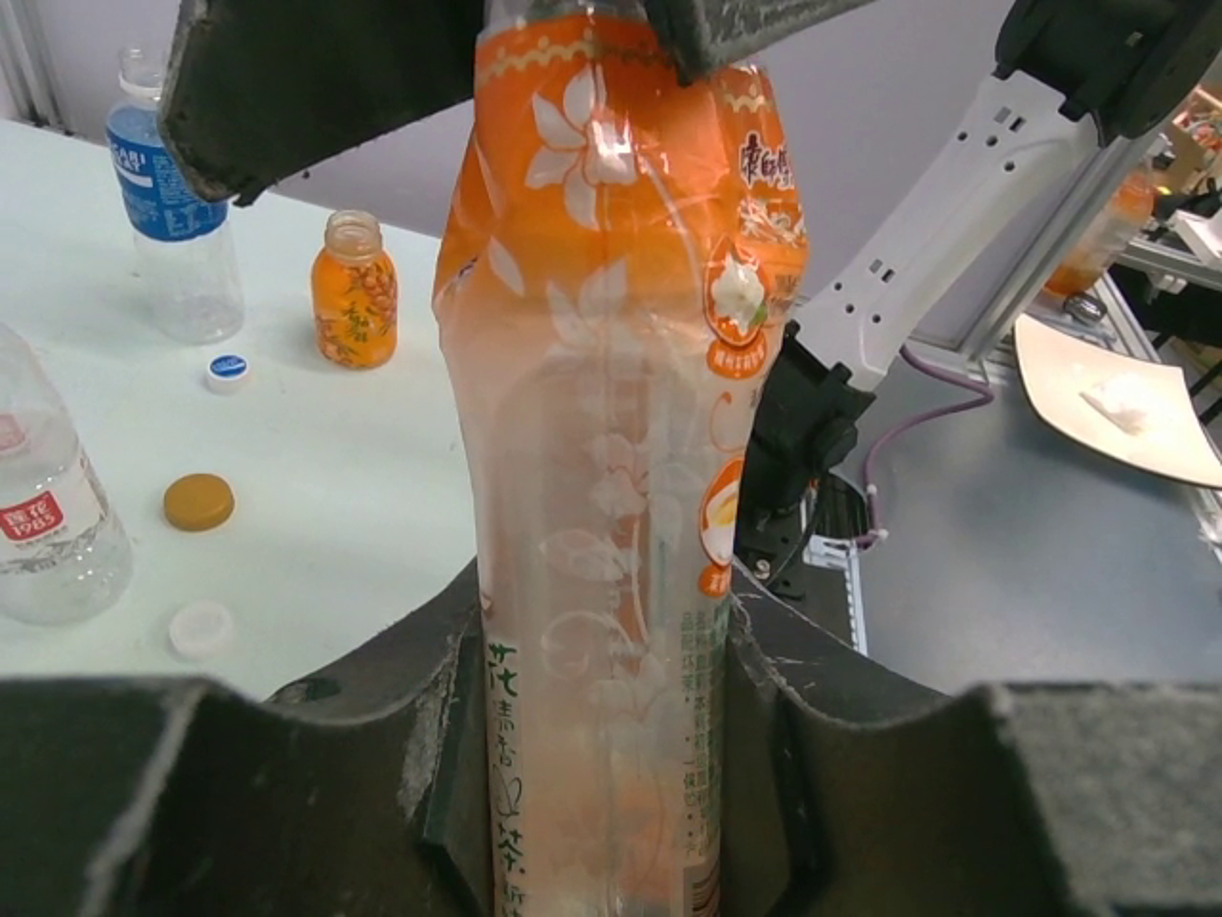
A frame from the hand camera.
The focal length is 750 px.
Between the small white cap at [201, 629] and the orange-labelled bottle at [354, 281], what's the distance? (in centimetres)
26.2 centimetres
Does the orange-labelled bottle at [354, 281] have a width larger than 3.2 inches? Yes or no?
no
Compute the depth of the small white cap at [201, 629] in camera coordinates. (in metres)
0.422 metres
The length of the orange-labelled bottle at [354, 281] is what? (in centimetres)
11.9 centimetres
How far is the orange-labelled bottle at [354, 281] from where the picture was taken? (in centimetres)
54.3 centimetres
